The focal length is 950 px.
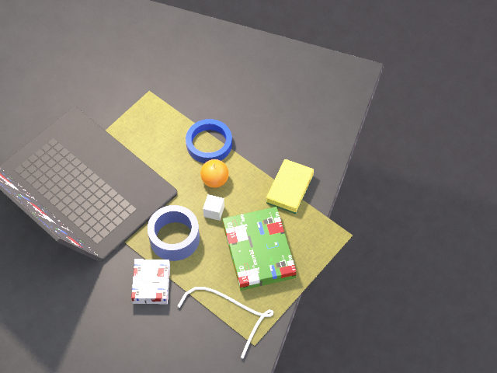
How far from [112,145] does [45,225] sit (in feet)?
1.188

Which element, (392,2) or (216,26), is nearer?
(216,26)

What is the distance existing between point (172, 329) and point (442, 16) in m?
1.812

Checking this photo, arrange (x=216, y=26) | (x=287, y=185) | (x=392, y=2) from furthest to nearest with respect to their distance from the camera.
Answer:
(x=392, y=2) > (x=216, y=26) > (x=287, y=185)

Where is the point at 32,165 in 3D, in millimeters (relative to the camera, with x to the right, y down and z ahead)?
(-464, -46, 2034)

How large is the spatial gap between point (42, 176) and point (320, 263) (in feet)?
2.034

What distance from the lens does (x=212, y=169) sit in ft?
6.482

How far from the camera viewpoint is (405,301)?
2692mm

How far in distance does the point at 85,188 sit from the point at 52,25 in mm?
477

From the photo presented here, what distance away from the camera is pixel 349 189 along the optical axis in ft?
9.460

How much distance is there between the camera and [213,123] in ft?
6.796

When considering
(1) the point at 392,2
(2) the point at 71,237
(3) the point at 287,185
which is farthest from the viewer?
(1) the point at 392,2

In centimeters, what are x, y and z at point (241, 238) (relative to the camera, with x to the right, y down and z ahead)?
(-1.3, 10.5, 191.9)

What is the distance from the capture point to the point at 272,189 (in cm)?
198.2

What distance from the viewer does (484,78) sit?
10.154 feet

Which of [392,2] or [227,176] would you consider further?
[392,2]

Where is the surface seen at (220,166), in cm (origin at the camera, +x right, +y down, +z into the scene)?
(-5.9, -4.1, 198.0)

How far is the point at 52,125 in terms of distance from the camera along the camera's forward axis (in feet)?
6.849

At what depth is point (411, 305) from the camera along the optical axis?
2686 mm

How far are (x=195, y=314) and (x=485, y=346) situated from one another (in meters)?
1.086

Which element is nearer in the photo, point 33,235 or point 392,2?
point 33,235

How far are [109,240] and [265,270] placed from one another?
32.9 centimetres

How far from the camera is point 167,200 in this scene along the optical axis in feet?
6.521
